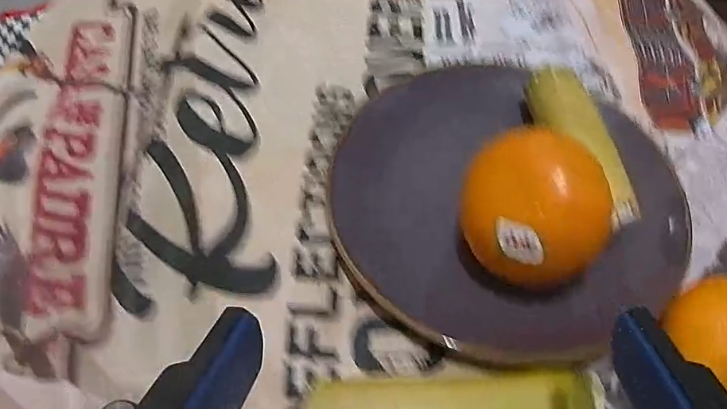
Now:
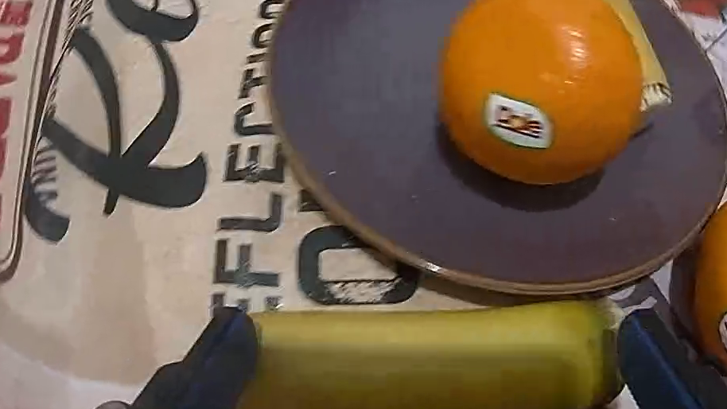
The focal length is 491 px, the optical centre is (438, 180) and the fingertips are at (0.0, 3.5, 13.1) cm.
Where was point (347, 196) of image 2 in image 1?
[390, 291]
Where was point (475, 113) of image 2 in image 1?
[487, 232]
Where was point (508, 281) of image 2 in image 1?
[512, 354]
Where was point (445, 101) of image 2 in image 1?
[466, 224]
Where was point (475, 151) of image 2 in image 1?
[487, 260]
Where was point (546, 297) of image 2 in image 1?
[541, 365]
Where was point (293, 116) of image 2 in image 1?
[345, 230]
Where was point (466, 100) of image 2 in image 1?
[480, 222]
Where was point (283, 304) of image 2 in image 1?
[344, 375]
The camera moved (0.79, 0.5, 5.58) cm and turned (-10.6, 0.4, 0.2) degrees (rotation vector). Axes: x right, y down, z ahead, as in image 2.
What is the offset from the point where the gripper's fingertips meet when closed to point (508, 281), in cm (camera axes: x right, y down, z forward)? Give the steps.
Match in image 1: (512, 354)
Lens distortion: too large to triangulate
Depth ~ 14.1 cm
Right of the camera = (x - centre x) * depth / focal length = (508 - 438) * 14.1 / 491 = 2.0 cm
Down from the camera = (y - centre y) * depth / focal length = (281 - 180) * 14.1 / 491 = 2.9 cm
From the fingertips = (right, down, depth) - fingertips = (2.0, 2.9, 14.1) - (0.0, 3.5, 13.1) = (2.0, -0.6, 1.0) cm
Between the fingers? maybe
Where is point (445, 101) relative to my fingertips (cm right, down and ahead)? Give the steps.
Match in image 1: (466, 224)
Lens distortion: small
Without the rotation = (466, 224) rotated by (10.6, -0.4, -0.2) degrees = (463, 133)
Parallax in y = 133 - 101 = 32 px
Pixels from centre = 133 - 180 = -47 px
Depth = (focal length * move down - pixels from centre * move ahead) / parallax = (491 * 0.5 - (-47) * 5.58) / 32 = (245.5 - (-262.26)) / 32 = 507.76 / 32 = 15.9 cm
Right of the camera = (x - centre x) * depth / focal length = (445 - 438) * 15.9 / 491 = 0.2 cm
Down from the camera = (y - centre y) * depth / focal length = (101 - 180) * 15.9 / 491 = -2.6 cm
From the fingertips = (right, down, depth) - fingertips = (0.2, -2.6, 15.9) - (0.0, 3.5, 13.1) = (0.2, -6.1, 2.8) cm
Between the fingers? no
